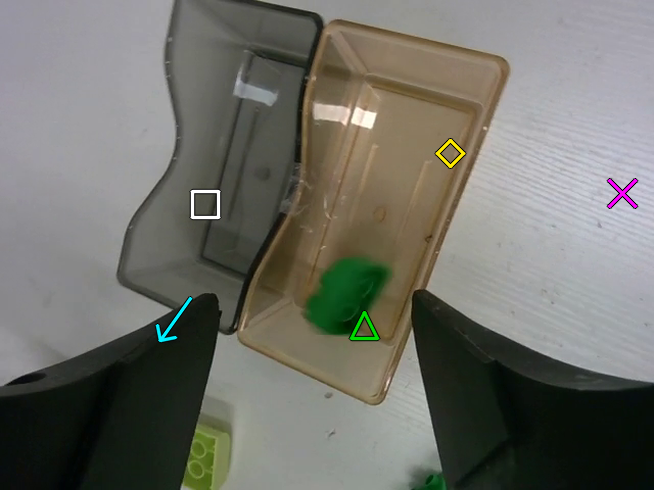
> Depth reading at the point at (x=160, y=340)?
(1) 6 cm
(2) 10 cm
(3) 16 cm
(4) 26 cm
(2) 10 cm
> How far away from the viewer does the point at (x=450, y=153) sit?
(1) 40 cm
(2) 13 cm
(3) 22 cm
(3) 22 cm
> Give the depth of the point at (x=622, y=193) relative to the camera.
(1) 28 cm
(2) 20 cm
(2) 20 cm
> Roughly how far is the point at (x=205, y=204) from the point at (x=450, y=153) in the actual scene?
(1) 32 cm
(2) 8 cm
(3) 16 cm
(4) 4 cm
(3) 16 cm
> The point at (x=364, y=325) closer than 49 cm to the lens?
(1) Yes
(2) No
(1) Yes
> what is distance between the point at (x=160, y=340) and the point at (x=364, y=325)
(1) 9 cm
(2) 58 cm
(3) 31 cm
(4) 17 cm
(4) 17 cm
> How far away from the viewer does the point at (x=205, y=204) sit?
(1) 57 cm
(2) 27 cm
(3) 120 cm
(2) 27 cm
